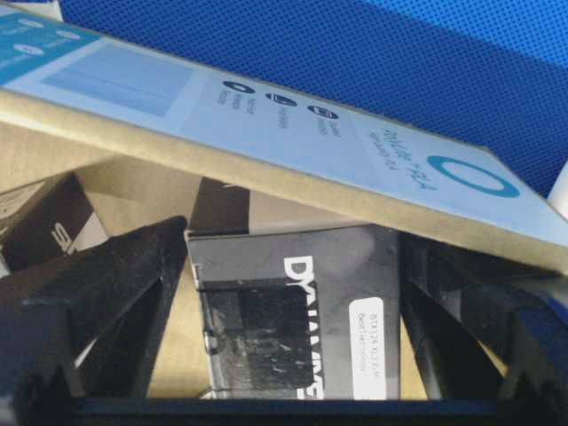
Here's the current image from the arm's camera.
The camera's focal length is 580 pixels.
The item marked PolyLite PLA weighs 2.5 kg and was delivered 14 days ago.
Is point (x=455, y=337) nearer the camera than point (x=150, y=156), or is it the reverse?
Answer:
point (x=150, y=156)
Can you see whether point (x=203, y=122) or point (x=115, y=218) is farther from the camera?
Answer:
point (x=115, y=218)
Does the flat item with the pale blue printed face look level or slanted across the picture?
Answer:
It is slanted, running down from the upper left to the right.
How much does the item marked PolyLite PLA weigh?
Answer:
2.5 kg
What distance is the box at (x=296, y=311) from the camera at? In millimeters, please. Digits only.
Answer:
145
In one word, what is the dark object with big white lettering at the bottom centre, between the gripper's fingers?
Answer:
Box
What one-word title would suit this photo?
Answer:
Packaging
